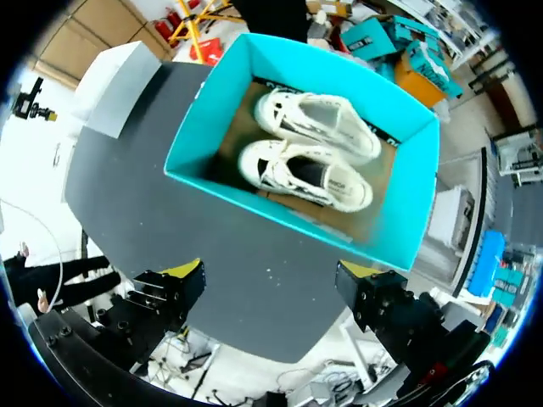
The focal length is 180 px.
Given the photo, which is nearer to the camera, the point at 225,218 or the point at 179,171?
the point at 179,171

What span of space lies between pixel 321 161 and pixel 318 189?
66mm

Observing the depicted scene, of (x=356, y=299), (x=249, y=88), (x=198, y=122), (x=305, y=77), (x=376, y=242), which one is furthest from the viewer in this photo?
(x=249, y=88)

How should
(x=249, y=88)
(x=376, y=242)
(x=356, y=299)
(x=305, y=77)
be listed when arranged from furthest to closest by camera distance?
(x=249, y=88)
(x=376, y=242)
(x=305, y=77)
(x=356, y=299)

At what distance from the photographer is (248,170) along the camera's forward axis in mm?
312

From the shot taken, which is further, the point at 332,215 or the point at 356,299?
the point at 332,215

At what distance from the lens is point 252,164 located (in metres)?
0.307

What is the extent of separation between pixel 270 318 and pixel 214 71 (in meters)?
0.515

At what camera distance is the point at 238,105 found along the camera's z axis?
14.09 inches

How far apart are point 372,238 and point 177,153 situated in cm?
40.8

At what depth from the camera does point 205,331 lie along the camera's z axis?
37.3 centimetres

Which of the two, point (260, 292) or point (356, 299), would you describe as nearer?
point (356, 299)

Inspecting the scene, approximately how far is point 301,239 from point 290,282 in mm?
102

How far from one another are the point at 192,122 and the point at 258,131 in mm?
159

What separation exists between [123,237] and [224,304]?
34.8 centimetres

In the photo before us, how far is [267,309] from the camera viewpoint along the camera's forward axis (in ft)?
1.200

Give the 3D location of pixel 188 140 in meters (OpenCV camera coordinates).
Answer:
(-0.127, -0.093, 0.245)

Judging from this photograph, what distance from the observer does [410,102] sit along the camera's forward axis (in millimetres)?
211

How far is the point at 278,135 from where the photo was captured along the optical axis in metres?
0.343

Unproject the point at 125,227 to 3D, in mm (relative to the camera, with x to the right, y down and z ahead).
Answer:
(-416, 77, 383)

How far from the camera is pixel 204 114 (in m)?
0.253

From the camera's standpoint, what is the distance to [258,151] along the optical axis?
11.79 inches

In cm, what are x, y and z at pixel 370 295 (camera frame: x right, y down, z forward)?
(4.8, 4.6, 6.8)
